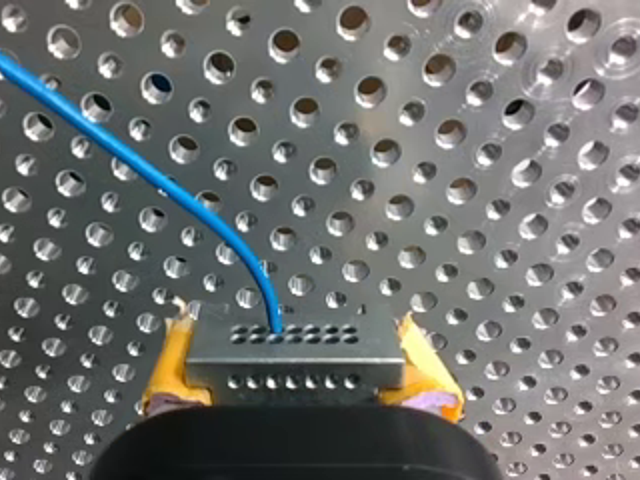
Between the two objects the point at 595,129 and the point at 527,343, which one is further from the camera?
the point at 527,343

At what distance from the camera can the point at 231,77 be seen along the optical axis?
17.8cm

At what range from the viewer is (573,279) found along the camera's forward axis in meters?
0.217

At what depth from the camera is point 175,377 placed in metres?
0.116

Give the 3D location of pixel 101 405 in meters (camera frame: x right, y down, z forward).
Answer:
(-0.091, 0.068, 0.244)

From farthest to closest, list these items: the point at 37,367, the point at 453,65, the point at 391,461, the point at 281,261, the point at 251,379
the point at 37,367 > the point at 281,261 > the point at 453,65 > the point at 251,379 > the point at 391,461

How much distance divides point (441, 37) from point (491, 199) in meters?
0.055

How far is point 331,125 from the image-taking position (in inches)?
7.31

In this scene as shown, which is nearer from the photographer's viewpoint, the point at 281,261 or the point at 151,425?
the point at 151,425

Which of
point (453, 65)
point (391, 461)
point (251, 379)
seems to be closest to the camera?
point (391, 461)

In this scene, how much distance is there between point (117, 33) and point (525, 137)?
0.409 ft

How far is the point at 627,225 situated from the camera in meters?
0.209

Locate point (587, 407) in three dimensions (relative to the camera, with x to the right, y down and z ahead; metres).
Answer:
(0.109, 0.068, 0.252)

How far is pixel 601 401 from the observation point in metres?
0.247

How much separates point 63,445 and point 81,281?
90mm

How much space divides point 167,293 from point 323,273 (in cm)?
5.9

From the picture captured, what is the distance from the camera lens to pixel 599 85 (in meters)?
0.182

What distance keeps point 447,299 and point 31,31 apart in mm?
159

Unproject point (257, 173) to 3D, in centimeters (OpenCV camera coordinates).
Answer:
(-2.0, -2.2, 19.3)

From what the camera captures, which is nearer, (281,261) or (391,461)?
(391,461)

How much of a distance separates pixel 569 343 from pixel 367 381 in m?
0.145

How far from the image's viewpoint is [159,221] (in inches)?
8.08

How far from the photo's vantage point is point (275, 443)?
0.077m
